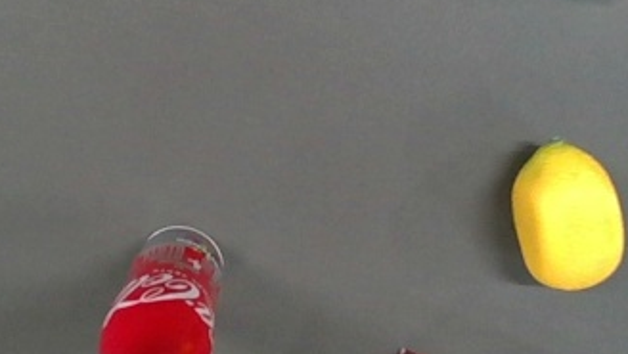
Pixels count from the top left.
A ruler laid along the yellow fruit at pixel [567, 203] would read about 8.0 centimeters.
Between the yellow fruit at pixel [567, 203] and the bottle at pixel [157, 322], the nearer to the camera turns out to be the bottle.
